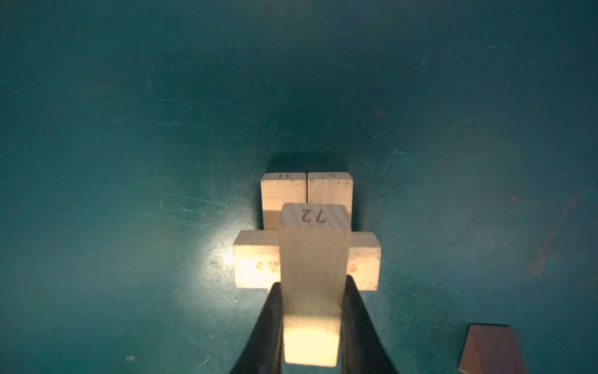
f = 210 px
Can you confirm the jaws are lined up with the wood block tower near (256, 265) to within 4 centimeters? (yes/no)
Yes.
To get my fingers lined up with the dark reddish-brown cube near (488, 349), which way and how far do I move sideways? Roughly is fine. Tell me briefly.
Close to 13 centimeters right.
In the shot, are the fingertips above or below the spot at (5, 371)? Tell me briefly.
In the shot, the fingertips are above the spot at (5, 371).
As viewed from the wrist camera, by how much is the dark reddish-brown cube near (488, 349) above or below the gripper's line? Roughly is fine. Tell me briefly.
You need 8 centimeters down.
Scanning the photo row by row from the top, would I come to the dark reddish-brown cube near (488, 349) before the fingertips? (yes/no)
No.
